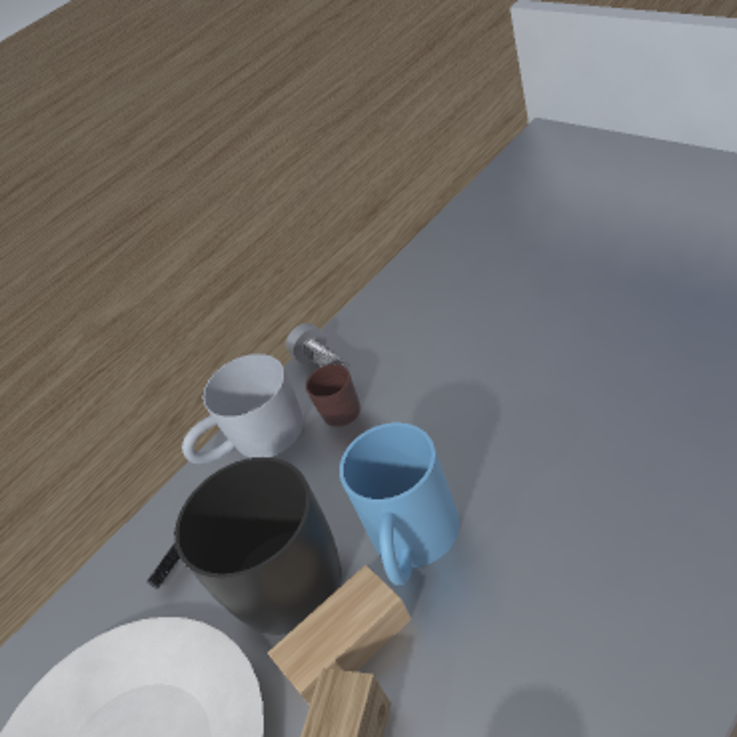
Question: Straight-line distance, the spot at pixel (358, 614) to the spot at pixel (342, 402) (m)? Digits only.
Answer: 0.21

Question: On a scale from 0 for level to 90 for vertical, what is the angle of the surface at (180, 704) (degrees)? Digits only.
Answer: 0

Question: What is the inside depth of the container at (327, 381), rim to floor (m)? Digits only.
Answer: 0.04

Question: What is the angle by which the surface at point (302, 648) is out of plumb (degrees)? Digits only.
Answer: 90

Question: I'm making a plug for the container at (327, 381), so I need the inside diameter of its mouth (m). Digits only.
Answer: 0.04

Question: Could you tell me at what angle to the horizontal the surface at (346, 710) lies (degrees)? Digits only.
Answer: 0

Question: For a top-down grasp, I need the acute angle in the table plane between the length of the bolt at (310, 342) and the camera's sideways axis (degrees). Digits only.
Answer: 53

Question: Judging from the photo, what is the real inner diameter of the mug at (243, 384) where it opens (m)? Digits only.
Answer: 0.07

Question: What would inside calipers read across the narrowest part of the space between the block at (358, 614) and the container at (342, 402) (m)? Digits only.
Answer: 0.17

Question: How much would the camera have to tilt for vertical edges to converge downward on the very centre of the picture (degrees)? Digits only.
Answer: 47

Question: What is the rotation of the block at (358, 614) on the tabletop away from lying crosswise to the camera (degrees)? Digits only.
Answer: 39

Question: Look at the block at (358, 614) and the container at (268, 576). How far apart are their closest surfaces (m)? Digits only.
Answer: 0.01

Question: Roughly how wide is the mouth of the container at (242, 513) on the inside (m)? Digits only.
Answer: 0.10

